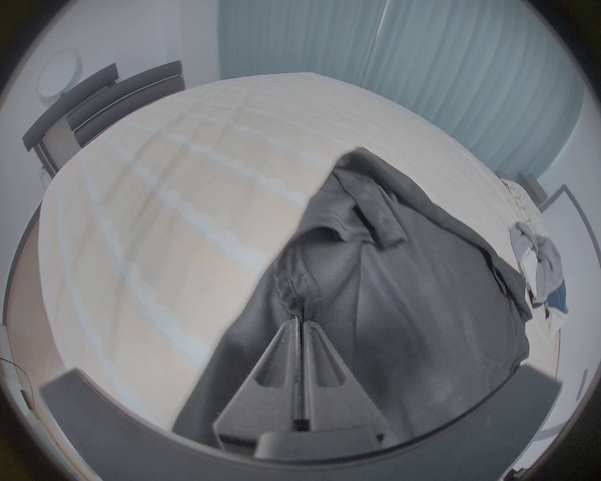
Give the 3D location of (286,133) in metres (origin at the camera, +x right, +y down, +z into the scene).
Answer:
(-0.021, -0.161, 0.220)

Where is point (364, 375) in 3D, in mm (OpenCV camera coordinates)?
(44, 91, 85)

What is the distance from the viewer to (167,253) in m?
0.109

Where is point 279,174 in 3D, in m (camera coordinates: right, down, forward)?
(-0.022, -0.071, 0.169)

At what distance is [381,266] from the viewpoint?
0.125 m

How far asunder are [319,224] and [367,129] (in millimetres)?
302

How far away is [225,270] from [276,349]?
0.071 metres

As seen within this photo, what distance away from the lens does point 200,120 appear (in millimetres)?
221

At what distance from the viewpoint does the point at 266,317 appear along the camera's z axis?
0.098m

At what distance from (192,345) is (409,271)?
0.178 meters

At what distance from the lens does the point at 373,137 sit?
0.878ft

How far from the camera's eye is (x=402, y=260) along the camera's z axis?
131mm

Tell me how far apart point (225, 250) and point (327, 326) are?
92 millimetres

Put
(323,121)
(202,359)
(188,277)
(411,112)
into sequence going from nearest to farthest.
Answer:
(202,359) → (188,277) → (323,121) → (411,112)

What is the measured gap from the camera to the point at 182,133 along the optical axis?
7.68 inches

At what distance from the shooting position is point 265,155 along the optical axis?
18.5cm

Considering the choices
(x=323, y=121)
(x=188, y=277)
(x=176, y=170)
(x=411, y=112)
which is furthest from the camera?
(x=411, y=112)

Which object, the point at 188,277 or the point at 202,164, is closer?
the point at 188,277

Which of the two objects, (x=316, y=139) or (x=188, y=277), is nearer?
(x=188, y=277)

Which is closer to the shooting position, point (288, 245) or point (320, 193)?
point (288, 245)

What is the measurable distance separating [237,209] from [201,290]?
7.4cm

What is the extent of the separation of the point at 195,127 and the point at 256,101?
0.544 feet

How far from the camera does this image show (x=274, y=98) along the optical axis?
31.4 centimetres
